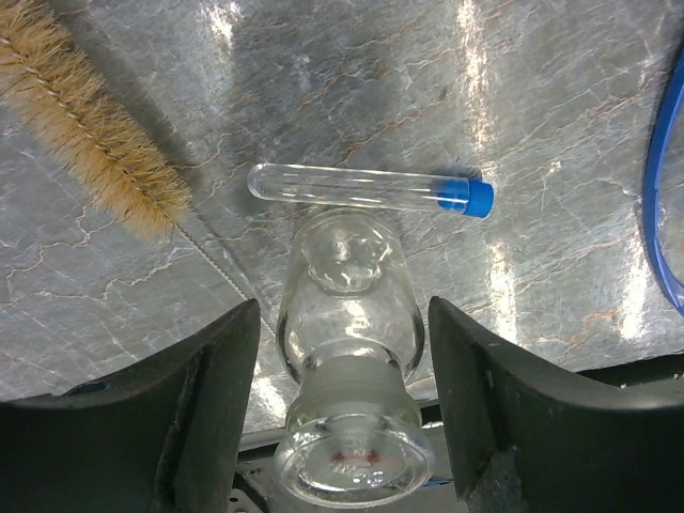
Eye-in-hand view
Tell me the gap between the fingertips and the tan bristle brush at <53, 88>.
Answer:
around 10.8 cm
